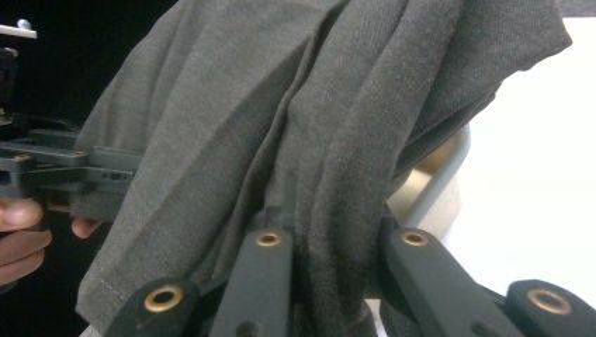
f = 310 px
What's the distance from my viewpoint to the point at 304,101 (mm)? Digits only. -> 85
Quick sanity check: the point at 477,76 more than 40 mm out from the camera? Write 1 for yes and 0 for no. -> 1
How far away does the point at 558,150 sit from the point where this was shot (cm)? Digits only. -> 24.8
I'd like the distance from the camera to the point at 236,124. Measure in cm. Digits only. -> 9.9
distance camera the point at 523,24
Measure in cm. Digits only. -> 6.8
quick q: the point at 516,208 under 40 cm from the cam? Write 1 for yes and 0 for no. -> 1
